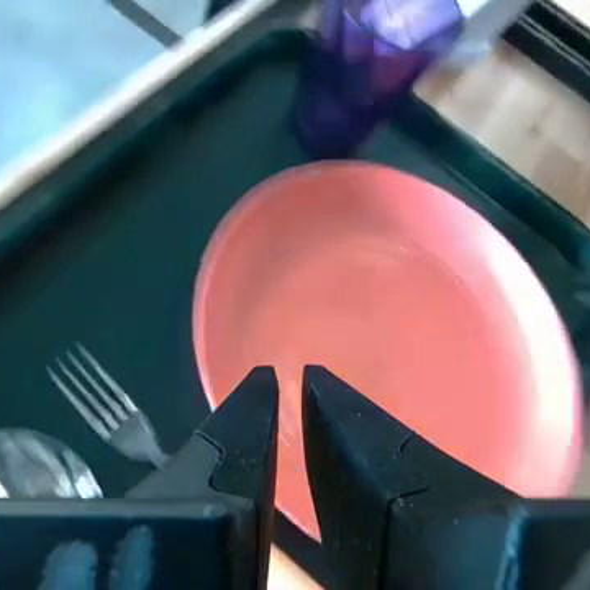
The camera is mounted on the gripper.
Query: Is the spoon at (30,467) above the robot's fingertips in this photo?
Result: no
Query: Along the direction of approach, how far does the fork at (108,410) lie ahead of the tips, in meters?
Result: 0.153 m
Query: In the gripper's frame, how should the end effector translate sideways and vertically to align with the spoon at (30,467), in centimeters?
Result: 11.4 cm left and 10.7 cm down
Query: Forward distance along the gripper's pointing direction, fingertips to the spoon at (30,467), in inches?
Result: 4.5 in
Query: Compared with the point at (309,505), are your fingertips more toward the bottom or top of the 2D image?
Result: top
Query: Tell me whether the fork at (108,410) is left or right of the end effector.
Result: left
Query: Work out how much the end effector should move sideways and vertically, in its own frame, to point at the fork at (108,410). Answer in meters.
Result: 0.085 m left and 0.099 m down
